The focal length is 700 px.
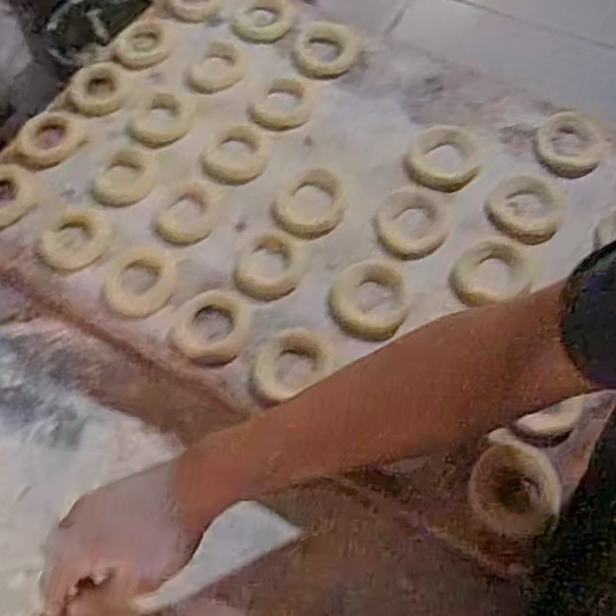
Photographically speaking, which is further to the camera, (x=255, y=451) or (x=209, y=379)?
(x=209, y=379)

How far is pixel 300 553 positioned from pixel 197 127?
42.3 centimetres

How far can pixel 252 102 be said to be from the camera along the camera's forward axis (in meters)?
0.726

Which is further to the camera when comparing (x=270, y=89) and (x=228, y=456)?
(x=270, y=89)

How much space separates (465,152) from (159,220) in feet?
0.988

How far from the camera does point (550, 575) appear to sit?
1.660 ft

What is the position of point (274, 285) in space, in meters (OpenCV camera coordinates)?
(-0.029, -0.019, 0.615)

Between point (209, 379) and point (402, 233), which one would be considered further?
point (402, 233)

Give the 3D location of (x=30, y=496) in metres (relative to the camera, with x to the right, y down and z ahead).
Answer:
(-0.241, 0.164, 0.597)

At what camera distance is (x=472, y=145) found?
70.0cm

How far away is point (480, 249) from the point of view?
62.9cm

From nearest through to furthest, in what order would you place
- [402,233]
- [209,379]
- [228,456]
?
[228,456], [209,379], [402,233]

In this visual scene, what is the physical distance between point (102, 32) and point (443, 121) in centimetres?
154.6

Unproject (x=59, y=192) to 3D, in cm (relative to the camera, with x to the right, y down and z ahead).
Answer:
(-23.9, -11.0, 68.0)

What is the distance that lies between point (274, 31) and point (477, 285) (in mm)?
378

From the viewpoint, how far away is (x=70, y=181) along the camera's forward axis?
0.686 metres

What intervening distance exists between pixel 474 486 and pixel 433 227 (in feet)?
0.770

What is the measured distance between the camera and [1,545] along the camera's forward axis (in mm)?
568

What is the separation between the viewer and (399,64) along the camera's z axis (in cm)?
77.2

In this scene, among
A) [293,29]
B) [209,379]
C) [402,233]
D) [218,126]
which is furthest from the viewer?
[293,29]

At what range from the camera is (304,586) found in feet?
1.784

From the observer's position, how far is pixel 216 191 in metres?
0.674

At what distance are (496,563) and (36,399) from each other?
0.428 meters
